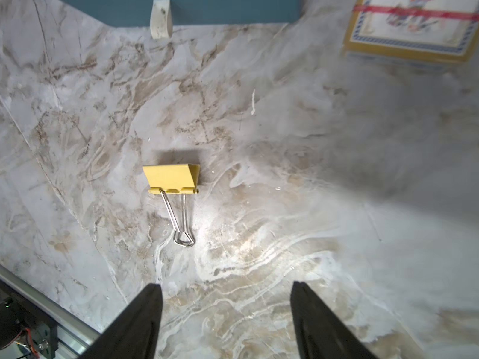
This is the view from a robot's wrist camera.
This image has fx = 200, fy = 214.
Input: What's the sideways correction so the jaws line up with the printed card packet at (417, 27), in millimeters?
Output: right by 98 millimeters
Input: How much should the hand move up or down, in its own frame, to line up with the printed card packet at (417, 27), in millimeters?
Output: up by 107 millimeters
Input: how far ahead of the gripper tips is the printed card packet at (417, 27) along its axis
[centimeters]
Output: 6.4 centimeters
